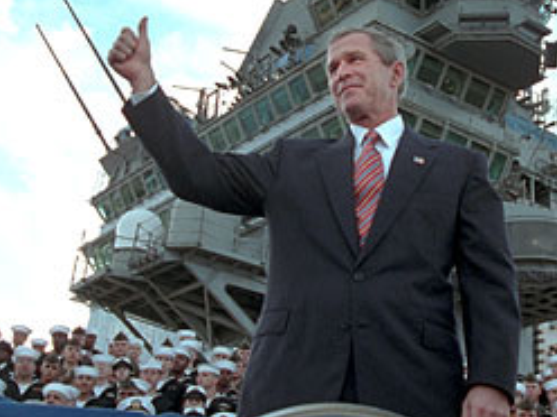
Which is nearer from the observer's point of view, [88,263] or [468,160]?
[468,160]

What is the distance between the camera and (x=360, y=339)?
2236 millimetres

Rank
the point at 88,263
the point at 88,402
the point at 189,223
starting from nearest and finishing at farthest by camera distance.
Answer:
the point at 88,402 → the point at 189,223 → the point at 88,263

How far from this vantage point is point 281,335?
2310 mm

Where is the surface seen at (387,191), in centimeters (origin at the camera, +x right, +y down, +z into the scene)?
(27, -4, 243)

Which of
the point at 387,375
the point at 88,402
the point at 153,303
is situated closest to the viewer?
the point at 387,375

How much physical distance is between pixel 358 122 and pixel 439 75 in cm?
2348

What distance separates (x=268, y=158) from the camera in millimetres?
2540

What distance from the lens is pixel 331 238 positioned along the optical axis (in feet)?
7.80

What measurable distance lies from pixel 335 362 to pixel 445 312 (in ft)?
1.03

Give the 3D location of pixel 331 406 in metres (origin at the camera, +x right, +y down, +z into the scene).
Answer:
(0.08, 0.29, 1.46)

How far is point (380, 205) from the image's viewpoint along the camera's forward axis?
2403mm

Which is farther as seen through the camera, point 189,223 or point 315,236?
point 189,223

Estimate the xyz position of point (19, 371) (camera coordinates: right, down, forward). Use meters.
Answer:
(-2.76, 1.72, 10.90)

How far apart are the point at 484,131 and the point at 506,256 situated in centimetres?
2360

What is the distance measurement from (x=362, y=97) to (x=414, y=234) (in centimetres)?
41

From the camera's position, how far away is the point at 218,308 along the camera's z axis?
26.5 m

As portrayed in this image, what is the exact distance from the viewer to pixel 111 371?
11.3 m

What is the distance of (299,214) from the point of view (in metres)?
2.44

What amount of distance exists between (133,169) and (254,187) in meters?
30.6

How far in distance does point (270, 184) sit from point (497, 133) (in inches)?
947

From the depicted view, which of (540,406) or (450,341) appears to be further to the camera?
(540,406)

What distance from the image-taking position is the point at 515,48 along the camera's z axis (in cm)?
2474
